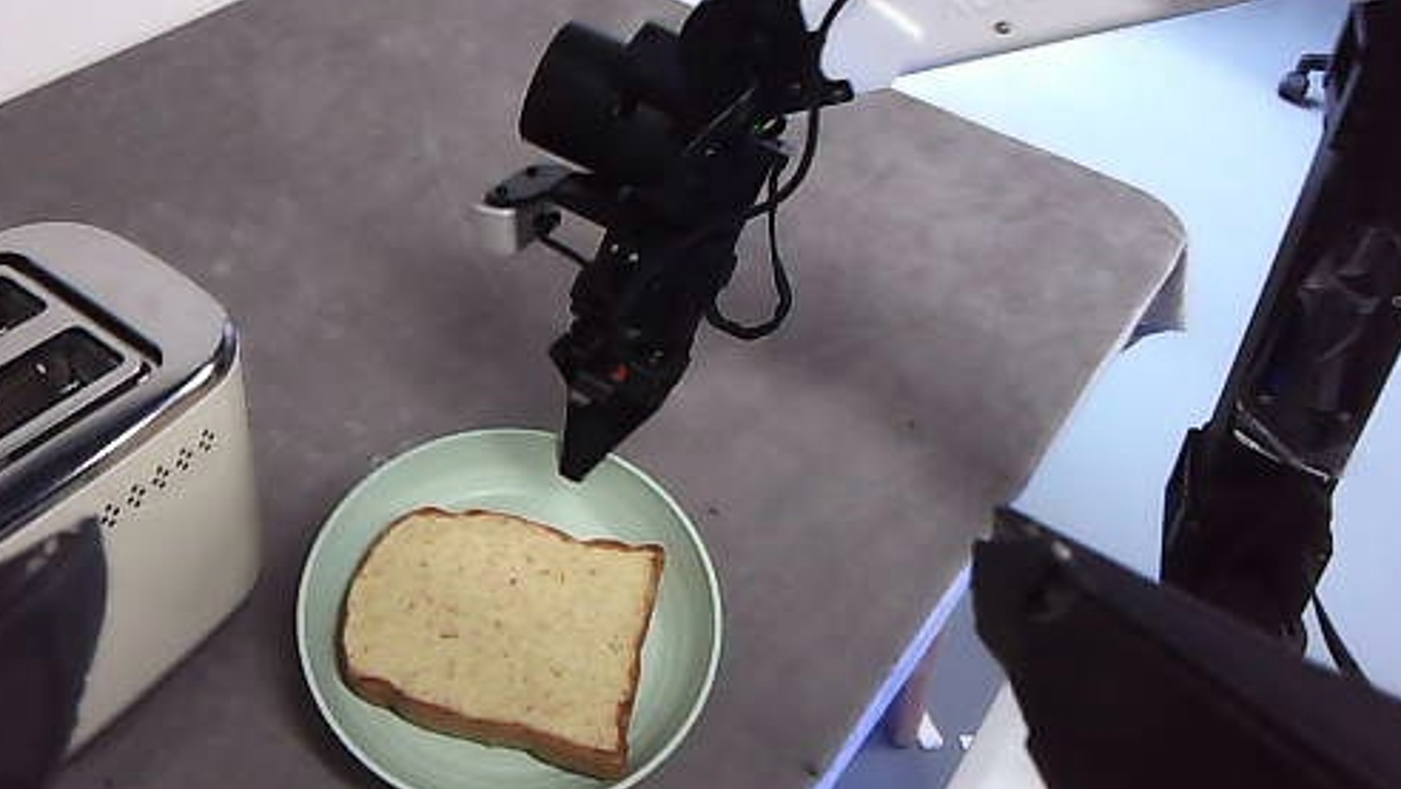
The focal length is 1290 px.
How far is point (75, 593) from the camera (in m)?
0.120
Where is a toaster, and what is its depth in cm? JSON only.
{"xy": [92, 408], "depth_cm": 52.6}
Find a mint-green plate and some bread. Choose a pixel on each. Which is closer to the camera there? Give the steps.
Mint-green plate: at (505, 471), depth ≈ 72.8 cm
Bread: at (491, 622), depth ≈ 64.9 cm
Depths: 64.9 < 72.8
Answer: bread
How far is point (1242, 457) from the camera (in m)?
0.601
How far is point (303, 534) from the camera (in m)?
0.712
